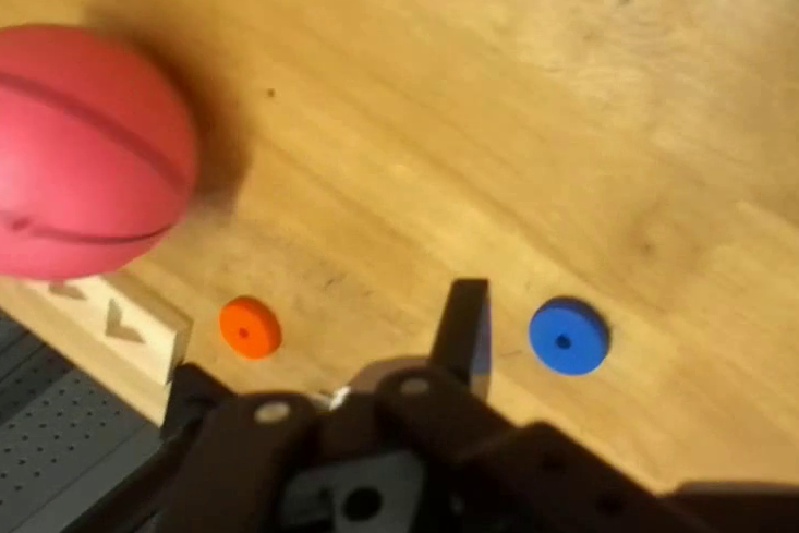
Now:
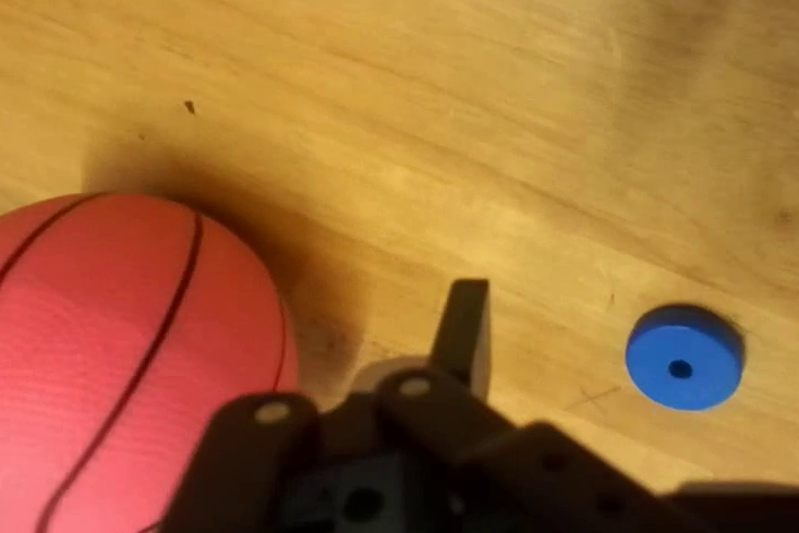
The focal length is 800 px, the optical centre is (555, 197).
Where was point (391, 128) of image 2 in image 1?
[401, 135]
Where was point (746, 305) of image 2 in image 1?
[615, 306]
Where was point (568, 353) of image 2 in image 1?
[493, 319]
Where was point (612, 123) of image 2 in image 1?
[545, 162]
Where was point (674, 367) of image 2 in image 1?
[559, 340]
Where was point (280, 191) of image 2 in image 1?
[317, 163]
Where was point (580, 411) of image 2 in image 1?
[495, 365]
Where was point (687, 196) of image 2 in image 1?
[587, 222]
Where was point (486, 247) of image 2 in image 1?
[452, 231]
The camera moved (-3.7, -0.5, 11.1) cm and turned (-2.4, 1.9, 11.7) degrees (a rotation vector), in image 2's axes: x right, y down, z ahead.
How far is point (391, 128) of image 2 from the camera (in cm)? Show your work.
Same point in image 1: (401, 135)
Lens distortion: small
Without the rotation = (401, 135) rotated by (2.4, -1.9, -11.7) degrees = (360, 136)
Disparity in x = 360 - 391 = -31 px
Pixels from centre = 360 - 555 = -195 px
Depth = (focal length × move right - pixels from centre × move ahead) / disparity = (800 × (-3.7) - (-195) × 11.1) / (-31) = (-2960 - (-2164.5)) / (-31) = -795.5 / (-31) = 25.7 cm
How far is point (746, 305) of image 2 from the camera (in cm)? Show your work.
Same point in image 1: (615, 306)
Lens distortion: small
Without the rotation = (615, 306) rotated by (2.4, -1.9, -11.7) degrees = (606, 260)
Disparity in x = 606 - 746 = -140 px
Pixels from centre = 606 - 555 = 51 px
Depth = (focal length × move right - pixels from centre × move ahead) / disparity = (800 × (-3.7) - 51 × 11.1) / (-140) = (-2960 - 566.1) / (-140) = -3526.1 / (-140) = 25.2 cm
